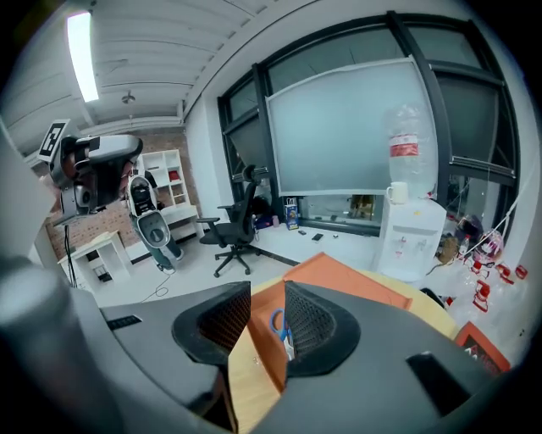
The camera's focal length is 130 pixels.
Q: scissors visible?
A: yep
